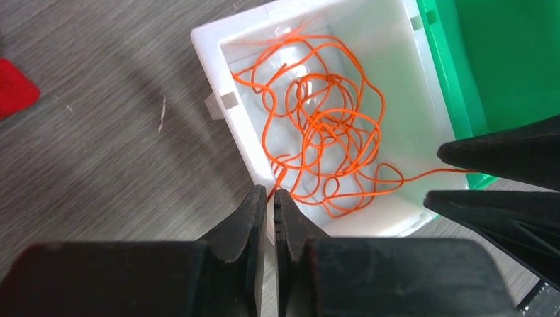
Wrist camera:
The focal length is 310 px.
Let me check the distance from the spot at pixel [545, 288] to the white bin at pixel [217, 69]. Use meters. 0.422
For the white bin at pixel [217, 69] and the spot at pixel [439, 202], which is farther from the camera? spot at pixel [439, 202]
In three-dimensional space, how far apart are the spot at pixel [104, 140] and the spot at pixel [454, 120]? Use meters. 0.221
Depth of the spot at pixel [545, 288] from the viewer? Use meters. 0.342
